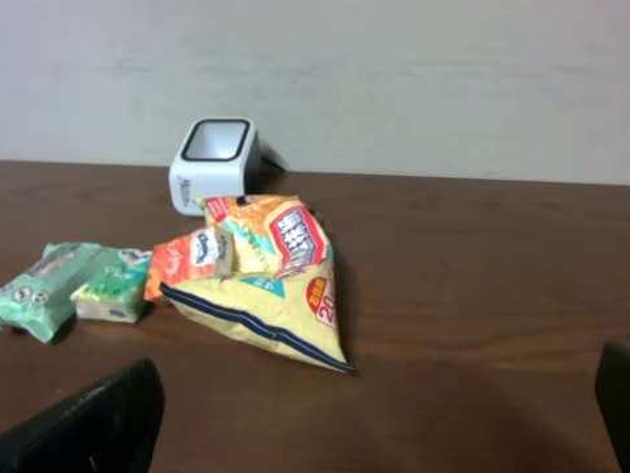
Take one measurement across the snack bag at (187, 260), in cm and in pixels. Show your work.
Actual size ≈ 7.7 cm
Opposite edges: (147, 280), (231, 241)
Size in the image = √((231 − 147)² + (280 − 241)²) = 93 px
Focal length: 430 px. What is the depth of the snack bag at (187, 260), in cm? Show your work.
Depth = focal length × actual size ÷ size in the image = 430 × 7.7 ÷ 93 = 35.6 cm
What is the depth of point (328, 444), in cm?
26.1
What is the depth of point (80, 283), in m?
0.357
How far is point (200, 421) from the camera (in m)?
0.275
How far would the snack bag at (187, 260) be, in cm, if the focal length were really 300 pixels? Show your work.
Depth = focal length × actual size ÷ size in the image = 300 × 7.7 ÷ 93 = 24.8 cm
